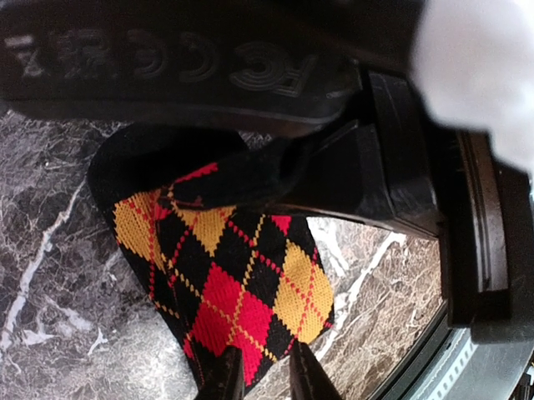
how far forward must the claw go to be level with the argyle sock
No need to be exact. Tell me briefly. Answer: Close to 38 mm.
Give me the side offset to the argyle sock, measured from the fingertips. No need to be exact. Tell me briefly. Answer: From here, 16 mm left.
